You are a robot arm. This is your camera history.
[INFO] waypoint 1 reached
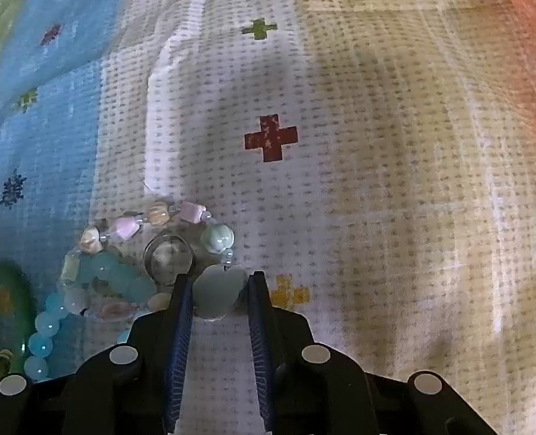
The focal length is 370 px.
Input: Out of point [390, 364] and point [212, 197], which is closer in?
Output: point [390, 364]
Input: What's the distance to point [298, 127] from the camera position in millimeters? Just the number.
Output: 137
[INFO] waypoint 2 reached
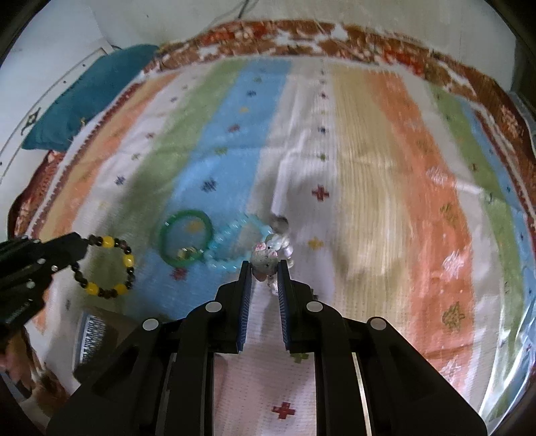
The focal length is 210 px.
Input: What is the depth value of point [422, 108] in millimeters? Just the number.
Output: 316
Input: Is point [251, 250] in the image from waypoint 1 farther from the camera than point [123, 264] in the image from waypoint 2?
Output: no
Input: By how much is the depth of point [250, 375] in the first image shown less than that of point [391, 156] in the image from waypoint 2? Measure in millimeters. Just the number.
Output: 132
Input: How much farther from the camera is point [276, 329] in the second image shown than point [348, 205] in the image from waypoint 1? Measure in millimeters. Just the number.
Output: 46
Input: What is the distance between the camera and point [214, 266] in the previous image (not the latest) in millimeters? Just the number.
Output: 126
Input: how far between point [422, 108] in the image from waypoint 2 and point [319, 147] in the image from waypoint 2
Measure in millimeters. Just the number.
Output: 325
